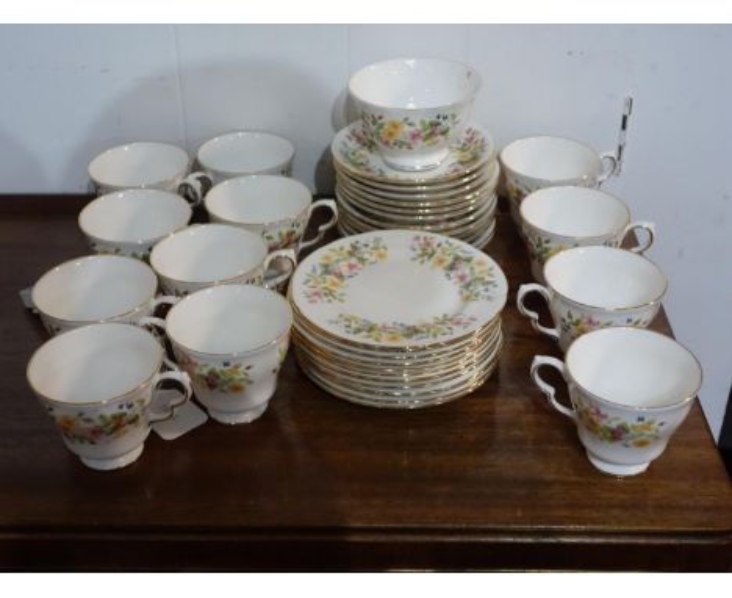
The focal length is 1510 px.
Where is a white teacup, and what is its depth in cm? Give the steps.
Pixel: (624, 395)
Edge pixels: (537, 356), (682, 420)
Apparent size = sqrt((682 - 537)**2 + (420 - 356)**2) = 158 px
Physical size ~ 10.3 cm
Distance from the camera = focal length * physical size / apparent size = 1510 * 10.3 / 158 = 98.4 cm
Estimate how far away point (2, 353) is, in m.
1.062
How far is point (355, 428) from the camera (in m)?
0.991
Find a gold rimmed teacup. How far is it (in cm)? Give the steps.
Pixel: (596, 291)
Edge pixels: (516, 304), (667, 280)
Apparent size = sqrt((667 - 516)**2 + (304 - 280)**2) = 153 px
Physical size ~ 10.7 cm
Distance from the camera = focal length * physical size / apparent size = 1510 * 10.7 / 153 = 105.6 cm
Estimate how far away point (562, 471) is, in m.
0.957
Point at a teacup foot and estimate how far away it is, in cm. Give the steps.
Pixel: (113, 461)
Edge pixels: (86, 465), (141, 453)
Apparent size = sqrt((141 - 86)**2 + (465 - 453)**2) = 56 px
Physical size ~ 3.6 cm
Distance from the camera = focal length * physical size / apparent size = 1510 * 3.6 / 56 = 97.1 cm
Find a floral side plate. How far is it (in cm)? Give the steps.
Pixel: (399, 288)
Edge pixels: (291, 288), (507, 290)
Apparent size = sqrt((507 - 291)**2 + (290 - 288)**2) = 216 px
Physical size ~ 15.1 cm
Distance from the camera = focal length * physical size / apparent size = 1510 * 15.1 / 216 = 105.6 cm
